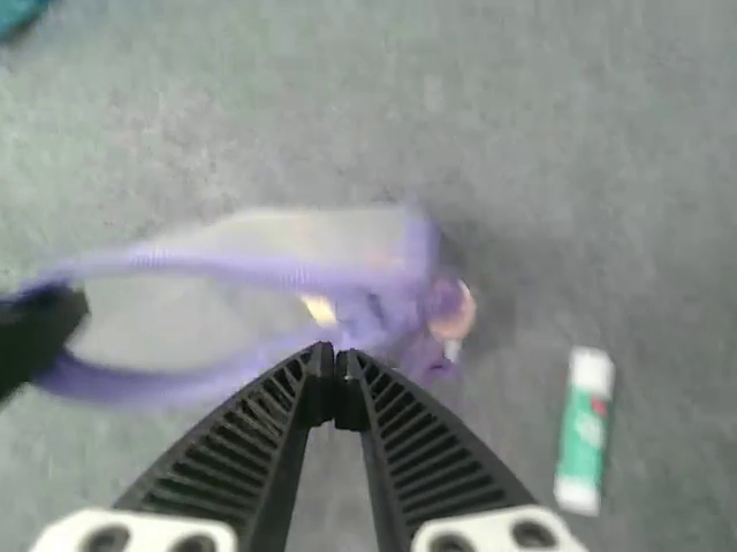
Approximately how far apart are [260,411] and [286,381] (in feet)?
0.054

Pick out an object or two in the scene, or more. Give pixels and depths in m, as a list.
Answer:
- green-and-white stick (582, 430): 0.286 m

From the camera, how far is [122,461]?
328 millimetres

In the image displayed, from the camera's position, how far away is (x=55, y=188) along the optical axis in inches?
16.67

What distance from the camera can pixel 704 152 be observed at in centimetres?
33.5

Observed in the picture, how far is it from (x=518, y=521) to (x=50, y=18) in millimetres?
630

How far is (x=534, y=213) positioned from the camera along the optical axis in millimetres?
340

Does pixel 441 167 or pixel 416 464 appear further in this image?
pixel 441 167

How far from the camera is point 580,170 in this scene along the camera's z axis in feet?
1.134

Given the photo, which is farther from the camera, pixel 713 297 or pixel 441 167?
pixel 441 167

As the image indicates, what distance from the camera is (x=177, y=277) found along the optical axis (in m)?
0.369

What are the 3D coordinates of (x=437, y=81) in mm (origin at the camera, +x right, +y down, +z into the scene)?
(44, -149, 395)

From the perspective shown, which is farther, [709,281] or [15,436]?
[15,436]

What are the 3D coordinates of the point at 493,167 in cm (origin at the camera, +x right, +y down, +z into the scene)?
(7.9, -7.6, 35.8)

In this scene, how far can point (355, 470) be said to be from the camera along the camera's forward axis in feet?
0.989

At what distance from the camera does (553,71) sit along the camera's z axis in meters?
0.379

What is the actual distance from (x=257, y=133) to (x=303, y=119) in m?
0.038
